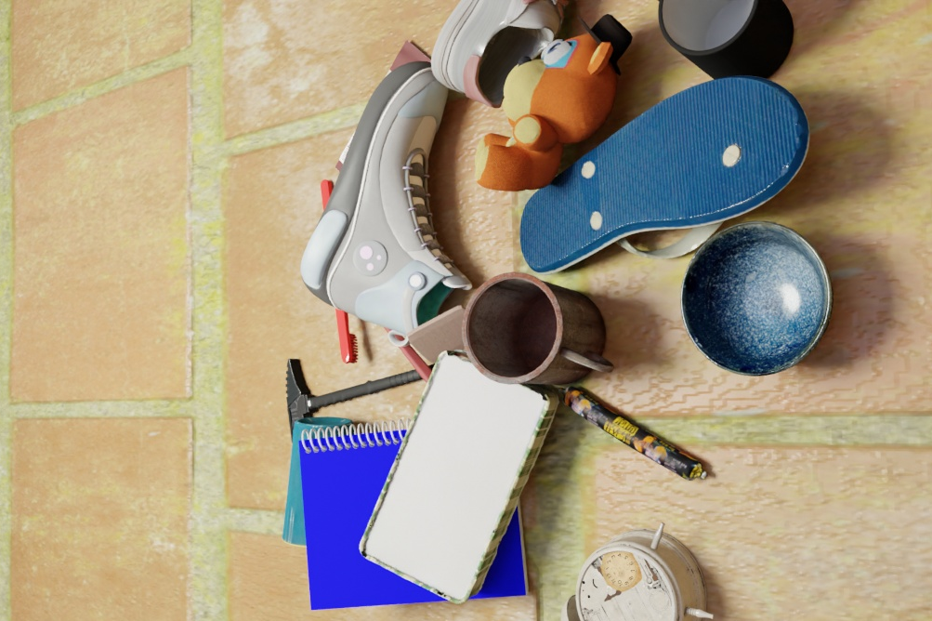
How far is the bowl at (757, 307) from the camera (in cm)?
64.9
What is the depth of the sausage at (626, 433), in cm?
72.9
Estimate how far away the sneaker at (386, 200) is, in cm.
82.6
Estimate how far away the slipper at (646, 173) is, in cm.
70.4
